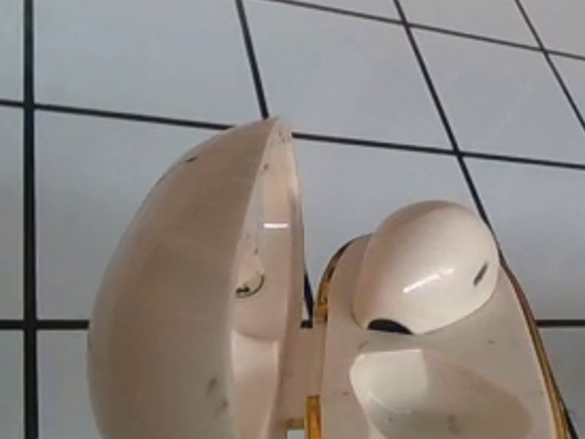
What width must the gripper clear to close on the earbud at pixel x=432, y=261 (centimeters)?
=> The real-world width of the earbud at pixel x=432, y=261 is close to 1.4 cm.
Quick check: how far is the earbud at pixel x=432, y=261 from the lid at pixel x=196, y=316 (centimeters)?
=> Between the earbud at pixel x=432, y=261 and the lid at pixel x=196, y=316, the distance is 3.1 cm.
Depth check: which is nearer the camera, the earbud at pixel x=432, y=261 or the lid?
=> Between the earbud at pixel x=432, y=261 and the lid, the one that comes first in depth is the lid.
